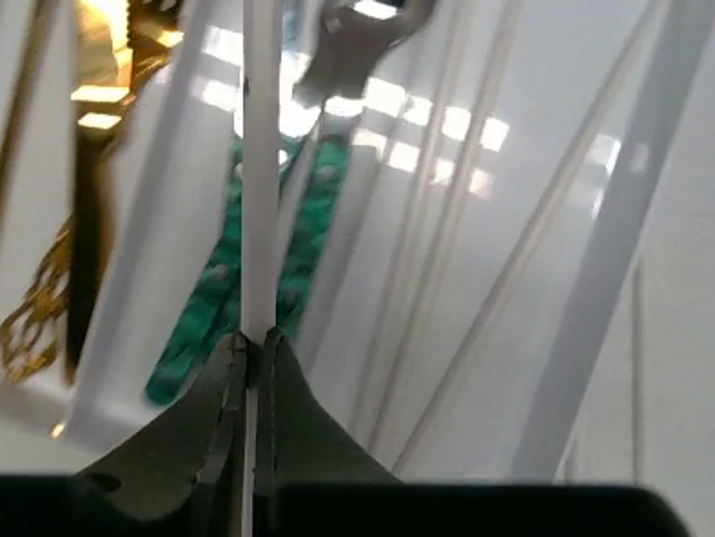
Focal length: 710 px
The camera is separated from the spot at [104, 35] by 25.3 cm.
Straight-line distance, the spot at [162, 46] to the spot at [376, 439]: 17.4 cm.
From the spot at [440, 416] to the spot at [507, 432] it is 2.8 cm.
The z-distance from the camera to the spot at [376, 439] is 28.9 cm.
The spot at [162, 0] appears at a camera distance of 25.5 cm.
